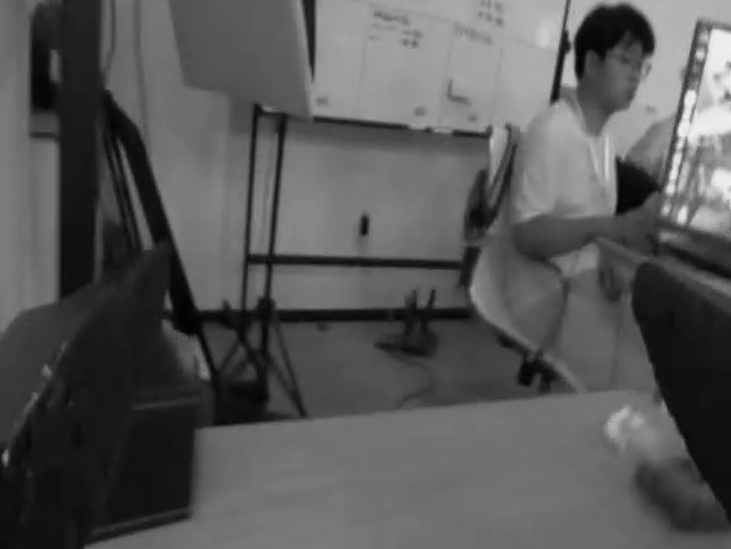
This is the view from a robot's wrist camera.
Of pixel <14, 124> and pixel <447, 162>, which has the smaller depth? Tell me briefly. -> Pixel <14, 124>, it seems.
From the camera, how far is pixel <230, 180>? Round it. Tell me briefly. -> Somewhere near 2.9 m.
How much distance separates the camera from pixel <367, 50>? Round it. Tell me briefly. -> Somewhere near 2.8 m.
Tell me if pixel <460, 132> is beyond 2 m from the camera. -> yes
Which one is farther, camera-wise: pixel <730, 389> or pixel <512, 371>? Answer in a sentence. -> Pixel <512, 371> is the more distant one.
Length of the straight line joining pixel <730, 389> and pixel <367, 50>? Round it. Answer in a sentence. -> It's about 2.8 m.
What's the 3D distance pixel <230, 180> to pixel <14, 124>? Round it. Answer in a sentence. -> My estimate is 2.3 m.
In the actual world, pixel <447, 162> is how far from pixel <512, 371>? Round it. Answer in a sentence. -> They're about 0.9 m apart.
